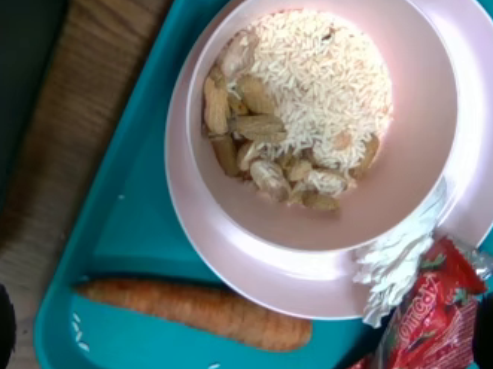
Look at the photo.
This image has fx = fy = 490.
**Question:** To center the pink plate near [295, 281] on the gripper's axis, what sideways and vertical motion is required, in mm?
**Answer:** 27 millimetres to the right / 112 millimetres down

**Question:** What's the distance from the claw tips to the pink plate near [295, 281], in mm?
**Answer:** 174 millimetres

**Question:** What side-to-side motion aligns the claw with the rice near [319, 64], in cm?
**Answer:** 3.6 centimetres to the right

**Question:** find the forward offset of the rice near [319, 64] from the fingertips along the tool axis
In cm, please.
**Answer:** 15.4 centimetres

